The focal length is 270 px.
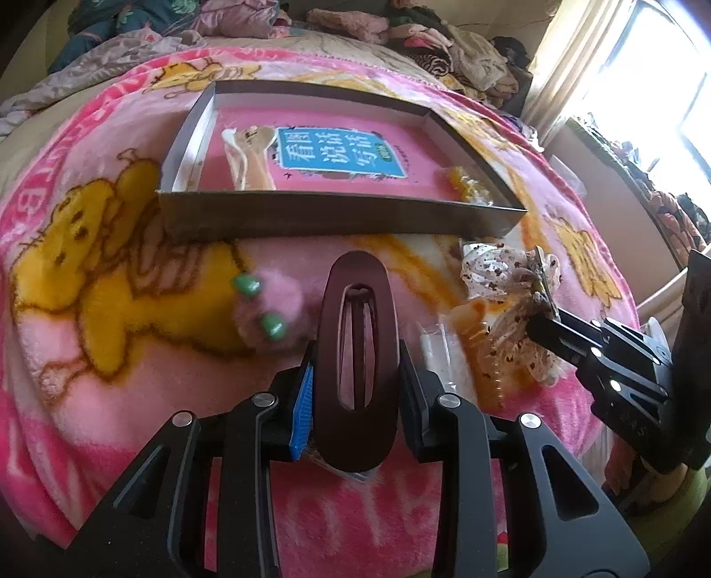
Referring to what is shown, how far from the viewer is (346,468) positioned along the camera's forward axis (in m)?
0.083

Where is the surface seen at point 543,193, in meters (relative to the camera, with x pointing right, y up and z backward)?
(0.355, 0.170, -0.406)

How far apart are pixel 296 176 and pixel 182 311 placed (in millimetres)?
136

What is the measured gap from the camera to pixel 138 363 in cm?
10.4

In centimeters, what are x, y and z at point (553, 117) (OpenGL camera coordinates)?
(125.7, 105.1, -114.5)

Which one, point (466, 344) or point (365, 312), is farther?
point (466, 344)

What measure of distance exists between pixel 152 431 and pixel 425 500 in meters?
0.148

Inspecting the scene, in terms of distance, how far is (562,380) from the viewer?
0.601ft

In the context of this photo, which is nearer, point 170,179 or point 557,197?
point 170,179

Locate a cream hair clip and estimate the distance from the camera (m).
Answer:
[249, 156], 0.159 m

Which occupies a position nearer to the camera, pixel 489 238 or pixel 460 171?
pixel 489 238

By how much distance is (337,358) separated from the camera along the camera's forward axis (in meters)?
0.107

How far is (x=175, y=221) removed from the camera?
0.130 metres

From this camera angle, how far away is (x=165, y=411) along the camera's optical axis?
9.9 centimetres

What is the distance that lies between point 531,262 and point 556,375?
0.316 ft

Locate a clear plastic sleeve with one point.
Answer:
[438,351]

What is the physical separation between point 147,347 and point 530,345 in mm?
221

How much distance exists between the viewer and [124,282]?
0.118m

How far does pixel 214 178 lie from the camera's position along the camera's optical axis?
18.3cm
